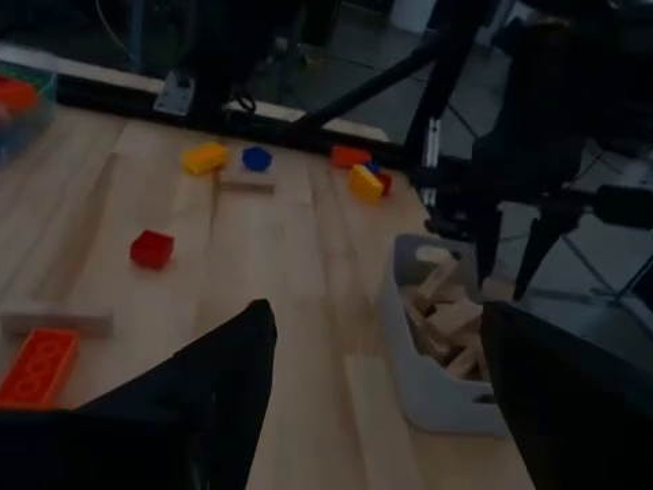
Prompt: Say the depth of the spot at pixel 279,272.
Response: 19.7 in.

Prompt: From the camera's point of view, how much farther is the spot at pixel 382,46 than the spot at pixel 540,298?
Response: 104.1 in.

Prompt: How far away does the spot at pixel 240,361 sit from the point where this was shot?
Response: 3.1 in.

Prompt: Compare the depth of the spot at pixel 253,157 and the spot at pixel 72,56. Which is farther?
Response: The spot at pixel 72,56.

Prompt: From where this photo was taken, how far away is the spot at pixel 8,353?
Response: 13.3 in.

Prompt: Estimate, in the real 3D scene, the distance from the spot at pixel 72,56 to the spot at pixel 279,272.
Response: 123.2 in.

Prompt: what's the real distance the spot at pixel 382,46 to the spot at pixel 253,157
Response: 182.3 in.

